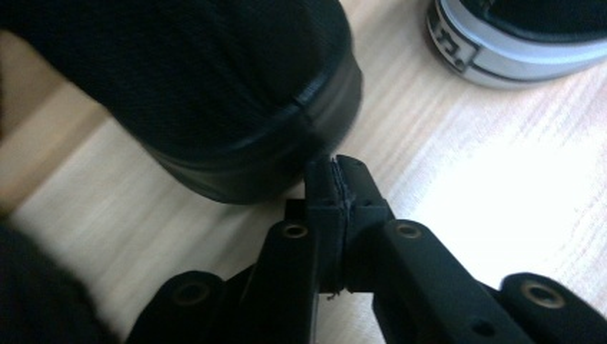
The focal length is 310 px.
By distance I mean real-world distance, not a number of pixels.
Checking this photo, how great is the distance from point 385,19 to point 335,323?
0.446ft

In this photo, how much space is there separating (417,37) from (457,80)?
27mm

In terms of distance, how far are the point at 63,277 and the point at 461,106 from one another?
185 millimetres

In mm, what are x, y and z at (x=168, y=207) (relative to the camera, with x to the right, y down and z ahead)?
(-58, 15, 133)

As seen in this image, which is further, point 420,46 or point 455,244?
point 420,46

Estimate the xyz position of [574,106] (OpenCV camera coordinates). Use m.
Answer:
(0.115, -0.028, 0.131)

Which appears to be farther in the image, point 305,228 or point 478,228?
point 478,228

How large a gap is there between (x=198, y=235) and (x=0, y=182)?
3.60 inches

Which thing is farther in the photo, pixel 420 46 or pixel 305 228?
pixel 420 46

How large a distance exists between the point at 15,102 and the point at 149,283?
10.8 cm

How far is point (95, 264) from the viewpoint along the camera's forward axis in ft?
0.427

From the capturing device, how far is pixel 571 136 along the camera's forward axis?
128 millimetres

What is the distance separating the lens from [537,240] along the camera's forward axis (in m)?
0.120

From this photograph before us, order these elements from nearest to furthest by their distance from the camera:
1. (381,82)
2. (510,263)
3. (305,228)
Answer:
(305,228) < (510,263) < (381,82)

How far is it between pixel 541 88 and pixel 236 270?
0.151m

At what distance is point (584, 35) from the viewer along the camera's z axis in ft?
0.337

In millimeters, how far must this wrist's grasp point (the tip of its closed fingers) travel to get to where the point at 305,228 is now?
41

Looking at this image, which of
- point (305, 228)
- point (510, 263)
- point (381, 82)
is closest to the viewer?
point (305, 228)

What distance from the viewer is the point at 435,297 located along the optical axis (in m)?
0.053

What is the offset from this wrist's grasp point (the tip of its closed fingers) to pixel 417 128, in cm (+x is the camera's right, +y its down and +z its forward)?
(3.9, -2.6, 2.0)

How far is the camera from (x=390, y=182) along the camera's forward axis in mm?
129

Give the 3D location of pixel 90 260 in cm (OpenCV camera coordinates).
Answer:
(-9.0, 3.7, 13.1)

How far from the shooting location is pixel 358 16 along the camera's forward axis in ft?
0.486

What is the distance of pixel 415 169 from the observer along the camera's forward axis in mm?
130

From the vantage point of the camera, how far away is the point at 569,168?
12.6 centimetres

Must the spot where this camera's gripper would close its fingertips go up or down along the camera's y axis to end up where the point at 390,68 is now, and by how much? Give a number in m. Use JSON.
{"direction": "up", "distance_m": 0.055}

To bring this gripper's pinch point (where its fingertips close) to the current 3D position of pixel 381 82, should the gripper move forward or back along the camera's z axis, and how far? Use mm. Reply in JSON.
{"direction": "forward", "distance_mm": 26}
